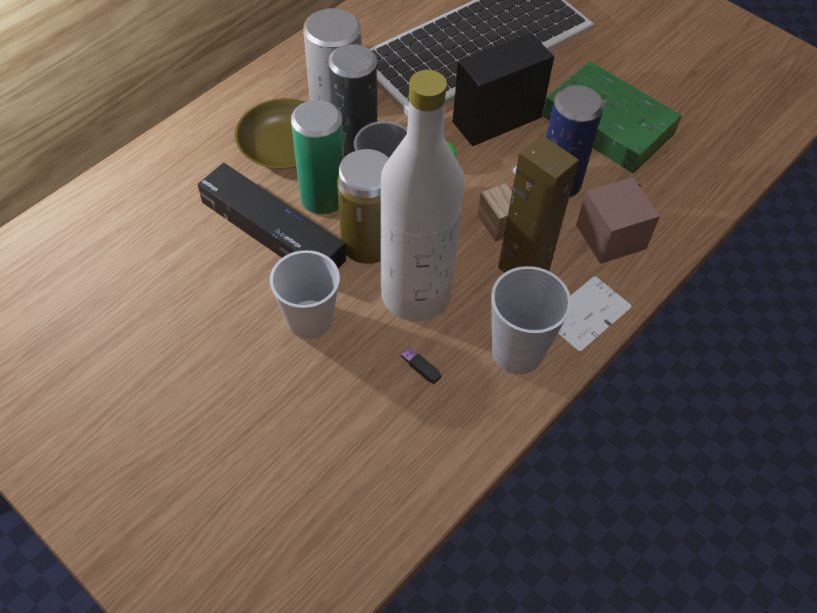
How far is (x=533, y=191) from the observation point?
0.862 m

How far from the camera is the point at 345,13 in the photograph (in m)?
1.038

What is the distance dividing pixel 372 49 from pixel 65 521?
685 millimetres

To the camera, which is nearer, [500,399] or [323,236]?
[500,399]

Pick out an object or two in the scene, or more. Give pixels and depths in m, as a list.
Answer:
- cup (526,310): 0.920 m
- box (266,215): 0.985 m

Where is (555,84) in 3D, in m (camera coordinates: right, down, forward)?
(0.190, -0.286, 1.158)

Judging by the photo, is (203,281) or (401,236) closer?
(401,236)

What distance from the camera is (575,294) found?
97.9cm

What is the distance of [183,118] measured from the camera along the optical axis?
3.638 feet

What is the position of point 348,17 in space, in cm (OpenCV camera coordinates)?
(-6.9, -33.3, 103.5)

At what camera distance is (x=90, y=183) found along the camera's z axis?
1.049 metres

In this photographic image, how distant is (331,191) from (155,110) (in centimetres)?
49.1

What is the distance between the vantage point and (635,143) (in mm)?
1059

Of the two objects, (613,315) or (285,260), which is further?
(613,315)

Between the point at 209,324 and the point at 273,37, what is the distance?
68.2 centimetres

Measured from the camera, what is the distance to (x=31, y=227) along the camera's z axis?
1012 millimetres

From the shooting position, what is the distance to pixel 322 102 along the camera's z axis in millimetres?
942

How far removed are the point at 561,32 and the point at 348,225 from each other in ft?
1.497
